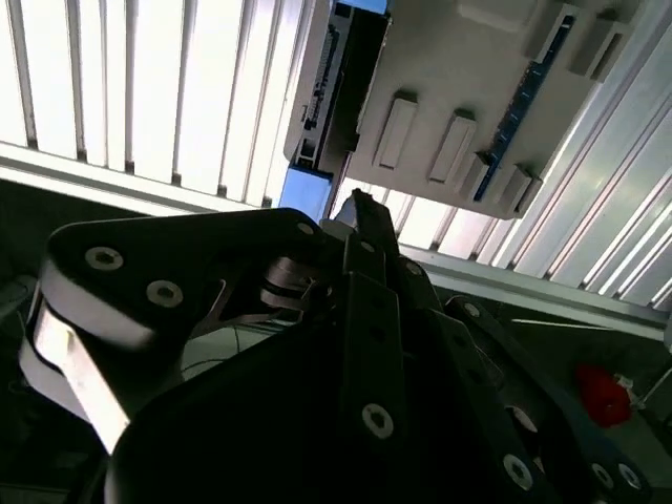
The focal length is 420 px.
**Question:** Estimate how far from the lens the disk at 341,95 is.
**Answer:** The distance between the lens and the disk at 341,95 is 16.7 centimeters.

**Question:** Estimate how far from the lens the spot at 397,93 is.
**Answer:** The distance between the lens and the spot at 397,93 is 30.3 centimeters.

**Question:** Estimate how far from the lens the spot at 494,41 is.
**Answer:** The distance between the lens and the spot at 494,41 is 28.6 centimeters.

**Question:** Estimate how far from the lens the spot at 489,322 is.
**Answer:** The distance between the lens and the spot at 489,322 is 12.1 centimeters.

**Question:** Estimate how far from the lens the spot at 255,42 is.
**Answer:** The distance between the lens and the spot at 255,42 is 29.8 centimeters.

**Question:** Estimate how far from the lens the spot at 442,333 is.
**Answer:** The distance between the lens and the spot at 442,333 is 9.7 centimeters.

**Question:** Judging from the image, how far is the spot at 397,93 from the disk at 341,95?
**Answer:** Taking depth into account, the spot at 397,93 and the disk at 341,95 are 15.2 centimeters apart.

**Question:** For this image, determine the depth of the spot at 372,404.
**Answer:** The spot at 372,404 lies at roughly 7.0 centimeters from the camera.

